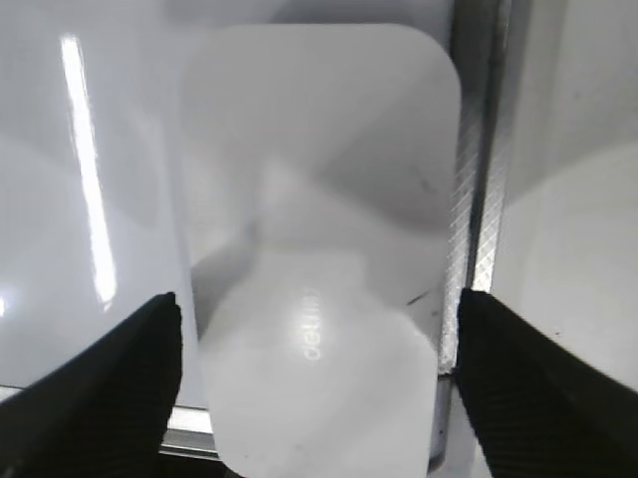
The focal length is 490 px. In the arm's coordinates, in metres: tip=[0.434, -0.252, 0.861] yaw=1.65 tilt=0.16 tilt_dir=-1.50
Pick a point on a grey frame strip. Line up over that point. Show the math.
Grey frame strip: at (465, 209)
Going straight down, the gripper lands at: (316, 323)
Error right in the picture: about 0.037 m
Error up in the picture: about 0.020 m
Picture right, in the arm's axes = (cos(yaw), sin(yaw)) = (cos(1.65), sin(1.65)) = (-0.079, 0.997)
Picture up, in the arm's axes = (-sin(yaw), cos(yaw)) = (-0.997, -0.079)
Move = error right * picture right + error up * picture up = 0.037 * (-0.079, 0.997) + 0.020 * (-0.997, -0.079) = (-0.023, 0.035) m
Goal = tip + move = (0.434, -0.252) + (-0.023, 0.035) = (0.411, -0.217) m
Length of the move = sqrt((-0.023)^2 + 0.035^2) = 0.042 m
Lined up already (within 0.02 m)? 0.042 >= 0.02, so no
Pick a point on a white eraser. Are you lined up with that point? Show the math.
White eraser: at (319, 250)
Going straight down, the gripper lands at: (316, 323)
Error right in the picture: about 0.001 m
Error up in the picture: about 0.021 m
Picture right, in the arm's axes = (cos(yaw), sin(yaw)) = (cos(1.65), sin(1.65)) = (-0.079, 0.997)
Picture up, in the arm's axes = (-sin(yaw), cos(yaw)) = (-0.997, -0.079)
Move = error right * picture right + error up * picture up = 0.001 * (-0.079, 0.997) + 0.021 * (-0.997, -0.079) = (-0.021, -0.001) m
Goal = tip + move = (0.434, -0.252) + (-0.021, -0.001) = (0.413, -0.253) m
Length of the move = sqrt((-0.021)^2 + (-0.001)^2) = 0.021 m
Lined up (within 0.02 m)? 0.021 >= 0.02, so no
